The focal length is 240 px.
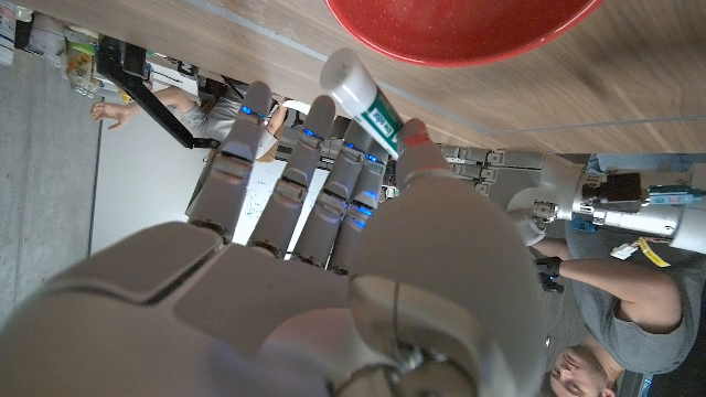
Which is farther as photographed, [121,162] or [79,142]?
[121,162]

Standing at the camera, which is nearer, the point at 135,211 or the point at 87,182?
the point at 87,182

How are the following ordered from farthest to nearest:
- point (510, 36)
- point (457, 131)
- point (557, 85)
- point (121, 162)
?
point (121, 162) > point (457, 131) > point (557, 85) > point (510, 36)

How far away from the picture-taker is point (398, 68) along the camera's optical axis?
35.3cm

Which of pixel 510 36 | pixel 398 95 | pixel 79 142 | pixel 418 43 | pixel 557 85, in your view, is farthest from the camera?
pixel 79 142

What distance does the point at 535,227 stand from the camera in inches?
11.35

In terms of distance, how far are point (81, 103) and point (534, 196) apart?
7.282ft

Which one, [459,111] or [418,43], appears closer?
[418,43]

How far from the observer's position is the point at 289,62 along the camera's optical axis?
0.40 meters

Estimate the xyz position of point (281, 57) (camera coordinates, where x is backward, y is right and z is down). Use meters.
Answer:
(-0.390, -0.106, -0.216)

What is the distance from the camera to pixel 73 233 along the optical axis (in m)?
1.54

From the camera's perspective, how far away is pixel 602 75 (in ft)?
0.92

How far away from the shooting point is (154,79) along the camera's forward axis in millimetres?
1269

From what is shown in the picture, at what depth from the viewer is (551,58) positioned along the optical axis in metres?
0.27

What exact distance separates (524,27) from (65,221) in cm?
221.0

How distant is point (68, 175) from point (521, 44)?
84.33 inches

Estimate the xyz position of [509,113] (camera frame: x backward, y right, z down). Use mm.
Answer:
(-433, 285, -150)

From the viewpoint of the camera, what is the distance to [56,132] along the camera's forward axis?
1265mm

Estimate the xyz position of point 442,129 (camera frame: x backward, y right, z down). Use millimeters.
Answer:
(-610, 236, -173)

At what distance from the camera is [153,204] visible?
6.367 feet

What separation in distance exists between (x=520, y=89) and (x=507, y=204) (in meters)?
0.16

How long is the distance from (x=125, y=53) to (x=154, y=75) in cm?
89.8

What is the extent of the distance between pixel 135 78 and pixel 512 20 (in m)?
0.89
